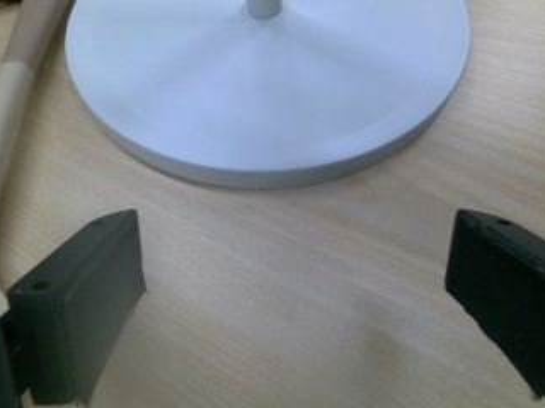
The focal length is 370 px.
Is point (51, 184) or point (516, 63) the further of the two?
point (516, 63)

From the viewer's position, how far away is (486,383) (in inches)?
4.81

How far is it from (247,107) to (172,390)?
11.4 cm

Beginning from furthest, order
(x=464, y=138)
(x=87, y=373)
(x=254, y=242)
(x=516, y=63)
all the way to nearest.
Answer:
1. (x=516, y=63)
2. (x=464, y=138)
3. (x=254, y=242)
4. (x=87, y=373)

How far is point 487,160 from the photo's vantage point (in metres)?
0.161

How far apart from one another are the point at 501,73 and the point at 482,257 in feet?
0.469

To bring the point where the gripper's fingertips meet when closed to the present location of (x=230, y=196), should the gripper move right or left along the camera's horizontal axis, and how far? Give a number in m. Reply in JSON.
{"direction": "left", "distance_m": 0.023}

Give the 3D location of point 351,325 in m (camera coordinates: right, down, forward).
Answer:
(0.028, 0.043, 0.130)

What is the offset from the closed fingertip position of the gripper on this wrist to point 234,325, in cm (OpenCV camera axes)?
(-1.9, 3.7, 1.8)

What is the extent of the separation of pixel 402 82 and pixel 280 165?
7.0 centimetres

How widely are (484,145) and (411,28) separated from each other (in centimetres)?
6.8

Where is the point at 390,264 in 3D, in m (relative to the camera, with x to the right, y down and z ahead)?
(0.044, 0.023, 0.140)

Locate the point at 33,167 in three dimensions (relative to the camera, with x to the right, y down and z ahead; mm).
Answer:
(-107, -16, 161)

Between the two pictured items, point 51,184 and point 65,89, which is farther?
point 65,89

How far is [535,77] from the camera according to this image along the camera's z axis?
7.20 inches

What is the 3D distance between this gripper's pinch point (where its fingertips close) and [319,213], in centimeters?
4.0

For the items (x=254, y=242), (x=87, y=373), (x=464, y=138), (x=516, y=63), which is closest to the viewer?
(x=87, y=373)

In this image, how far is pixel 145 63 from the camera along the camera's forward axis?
0.575 ft

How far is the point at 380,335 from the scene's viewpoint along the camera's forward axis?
0.423ft

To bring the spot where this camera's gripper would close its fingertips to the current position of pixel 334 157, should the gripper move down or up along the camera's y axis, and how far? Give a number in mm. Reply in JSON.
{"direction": "up", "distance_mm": 25}

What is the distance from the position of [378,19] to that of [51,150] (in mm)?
169

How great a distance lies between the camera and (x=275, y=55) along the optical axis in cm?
17.6

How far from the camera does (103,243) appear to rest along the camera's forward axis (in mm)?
76

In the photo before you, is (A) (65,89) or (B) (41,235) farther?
(A) (65,89)

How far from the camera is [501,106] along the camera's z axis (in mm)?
175

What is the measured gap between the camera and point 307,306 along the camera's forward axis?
0.133 m

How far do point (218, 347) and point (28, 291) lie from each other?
3.13 inches
